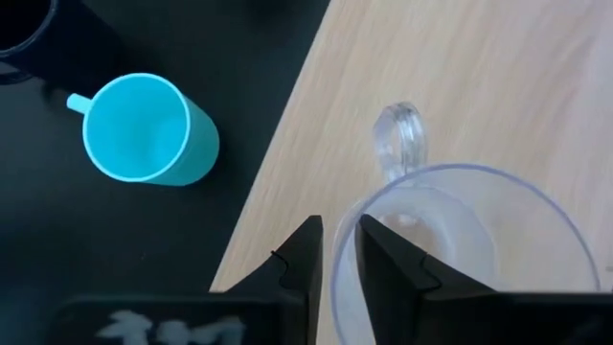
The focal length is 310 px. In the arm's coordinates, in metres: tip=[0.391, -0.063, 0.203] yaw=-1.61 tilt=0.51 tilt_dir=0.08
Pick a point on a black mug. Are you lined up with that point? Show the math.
Black mug: pixel (60, 44)
Where the gripper would land: (334, 222)
Offset right in the picture ≈ -0.244 m
Offset up in the picture ≈ 0.156 m
Picture right, in the arm's axes = (cos(yaw), sin(yaw)) = (cos(-1.61), sin(-1.61)) = (-0.039, -0.999)
Picture up, in the arm's axes = (-sin(yaw), cos(yaw)) = (0.999, -0.039)
Move = offset right × picture right + offset up × picture up = -0.244 × (-0.039, -0.999) + 0.156 × (0.999, -0.039) = (0.165, 0.238) m
Goal = tip + move = (0.391, -0.063) + (0.165, 0.238) = (0.556, 0.175) m
Distance to move = √(0.165² + 0.238²) = 0.290 m
Lined up (within 0.02 m)? 0.290 ≥ 0.02, so no
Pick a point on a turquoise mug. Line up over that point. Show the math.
Turquoise mug: pixel (149, 132)
Where the gripper would land: (334, 222)
Offset right in the picture ≈ -0.182 m
Offset up in the picture ≈ 0.086 m
Picture right, in the arm's axes = (cos(yaw), sin(yaw)) = (cos(-1.61), sin(-1.61)) = (-0.039, -0.999)
Picture up, in the arm's axes = (-sin(yaw), cos(yaw)) = (0.999, -0.039)
Move = offset right × picture right + offset up × picture up = -0.182 × (-0.039, -0.999) + 0.086 × (0.999, -0.039) = (0.093, 0.178) m
Goal = tip + move = (0.391, -0.063) + (0.093, 0.178) = (0.484, 0.115) m
Distance to move = √(0.093² + 0.178²) = 0.201 m
Lined up already (within 0.02 m)? 0.201 ≥ 0.02, so no
